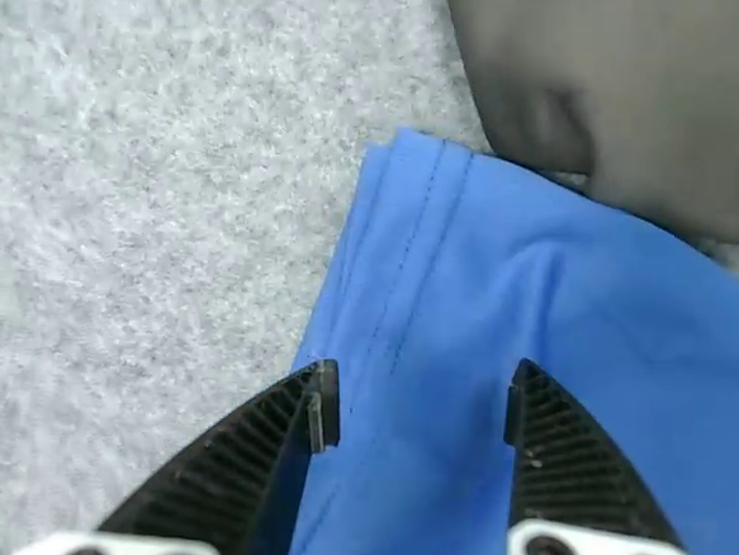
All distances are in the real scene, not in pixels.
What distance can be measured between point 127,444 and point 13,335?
0.041m

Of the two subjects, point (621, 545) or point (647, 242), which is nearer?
point (621, 545)

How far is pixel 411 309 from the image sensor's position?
0.445ft

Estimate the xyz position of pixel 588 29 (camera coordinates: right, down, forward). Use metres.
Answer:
(0.043, -0.048, 0.113)

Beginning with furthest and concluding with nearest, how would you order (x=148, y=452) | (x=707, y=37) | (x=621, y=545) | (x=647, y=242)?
(x=148, y=452), (x=647, y=242), (x=707, y=37), (x=621, y=545)

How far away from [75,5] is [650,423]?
16.8 centimetres

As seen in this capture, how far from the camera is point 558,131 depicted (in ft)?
0.409

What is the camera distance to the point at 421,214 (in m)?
0.132

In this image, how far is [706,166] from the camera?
12.3 cm

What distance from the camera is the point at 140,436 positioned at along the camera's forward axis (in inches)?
6.20

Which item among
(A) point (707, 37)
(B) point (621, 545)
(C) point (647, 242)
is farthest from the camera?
(C) point (647, 242)

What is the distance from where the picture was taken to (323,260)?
14.9cm

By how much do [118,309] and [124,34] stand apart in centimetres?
6.8

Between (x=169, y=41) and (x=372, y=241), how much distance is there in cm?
6.8

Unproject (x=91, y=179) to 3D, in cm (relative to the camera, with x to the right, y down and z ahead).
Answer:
(-6.9, -2.4, 14.3)

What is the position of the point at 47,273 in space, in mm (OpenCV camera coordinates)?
(-83, -1, 147)

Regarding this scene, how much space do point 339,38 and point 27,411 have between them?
0.127 meters

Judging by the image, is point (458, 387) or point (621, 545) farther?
point (458, 387)

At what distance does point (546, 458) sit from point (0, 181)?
0.140 meters

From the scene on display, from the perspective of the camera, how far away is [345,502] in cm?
14.2

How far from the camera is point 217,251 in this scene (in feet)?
0.484

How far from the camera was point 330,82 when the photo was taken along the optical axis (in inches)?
5.53
